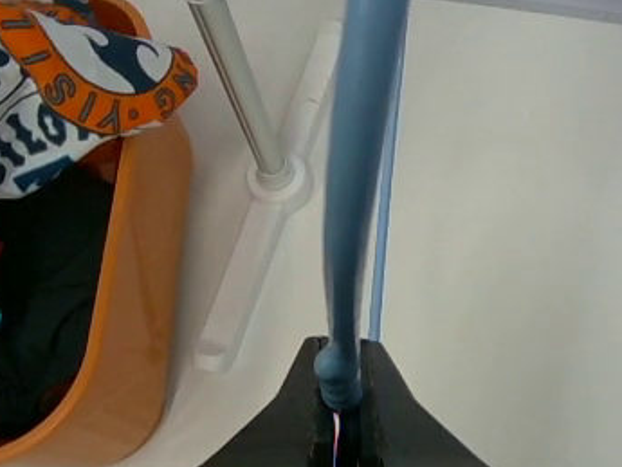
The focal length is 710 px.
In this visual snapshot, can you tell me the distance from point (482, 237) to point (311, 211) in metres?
0.158

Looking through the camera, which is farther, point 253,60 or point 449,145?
point 253,60

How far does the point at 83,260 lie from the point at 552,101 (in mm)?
444

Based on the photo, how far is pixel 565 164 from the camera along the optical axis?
0.629 m

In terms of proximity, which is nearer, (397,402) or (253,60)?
(397,402)

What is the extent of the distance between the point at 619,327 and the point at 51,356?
0.445 meters

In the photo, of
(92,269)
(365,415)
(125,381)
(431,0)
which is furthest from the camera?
(431,0)

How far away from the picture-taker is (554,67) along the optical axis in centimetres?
67.9

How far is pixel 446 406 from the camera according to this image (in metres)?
0.555

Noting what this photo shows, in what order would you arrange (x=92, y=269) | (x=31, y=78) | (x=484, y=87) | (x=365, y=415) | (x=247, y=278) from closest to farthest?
1. (x=365, y=415)
2. (x=31, y=78)
3. (x=92, y=269)
4. (x=247, y=278)
5. (x=484, y=87)

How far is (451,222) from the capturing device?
0.626m

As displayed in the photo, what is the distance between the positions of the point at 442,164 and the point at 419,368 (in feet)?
0.641

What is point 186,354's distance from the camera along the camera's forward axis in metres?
0.618

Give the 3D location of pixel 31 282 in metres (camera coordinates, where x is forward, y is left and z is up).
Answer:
(0.572, 0.221, -0.039)

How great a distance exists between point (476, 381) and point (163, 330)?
0.847 feet

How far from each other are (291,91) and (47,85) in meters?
0.313

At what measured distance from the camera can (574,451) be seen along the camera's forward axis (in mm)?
519

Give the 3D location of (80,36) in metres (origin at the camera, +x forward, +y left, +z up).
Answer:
(0.472, 0.149, 0.127)

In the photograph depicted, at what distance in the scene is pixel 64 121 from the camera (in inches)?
18.38

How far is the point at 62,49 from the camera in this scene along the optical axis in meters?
0.463

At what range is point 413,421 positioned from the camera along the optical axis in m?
0.096

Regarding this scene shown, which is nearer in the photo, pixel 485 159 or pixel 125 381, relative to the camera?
pixel 125 381

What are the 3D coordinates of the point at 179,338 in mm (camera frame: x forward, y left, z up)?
(623, 115, -92)
